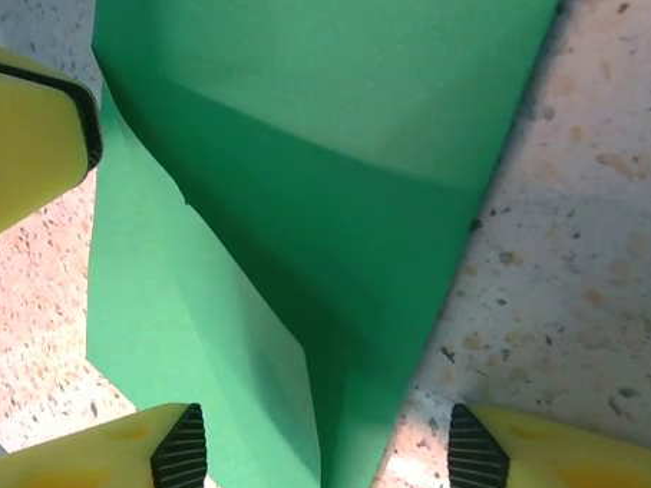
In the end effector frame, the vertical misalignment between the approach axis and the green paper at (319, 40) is 2.3 inches up.
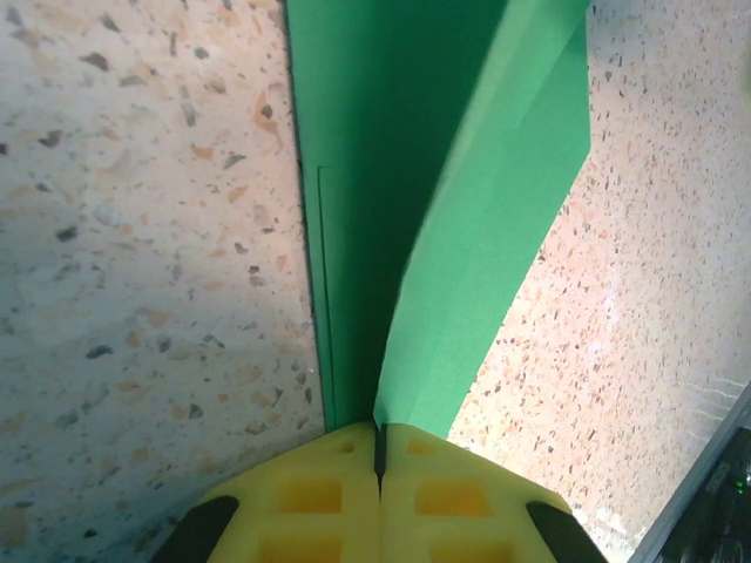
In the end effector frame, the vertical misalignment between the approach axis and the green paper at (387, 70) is 2.7 inches up.
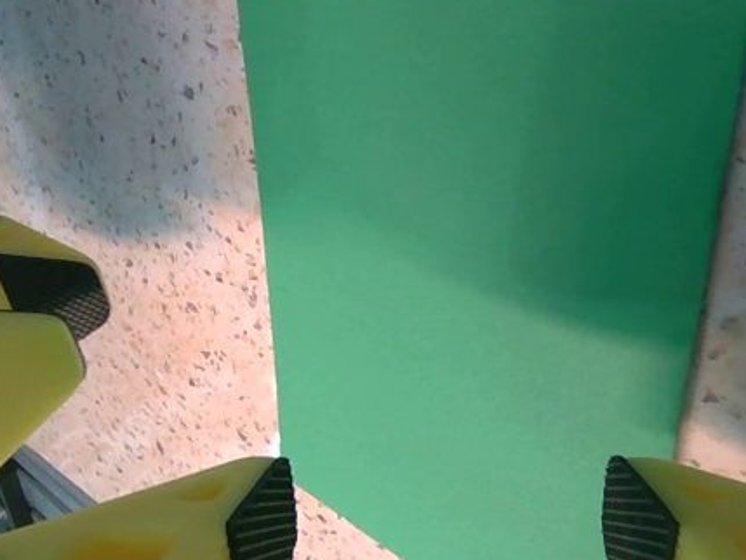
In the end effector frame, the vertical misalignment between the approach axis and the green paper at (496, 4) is 2.3 inches up.
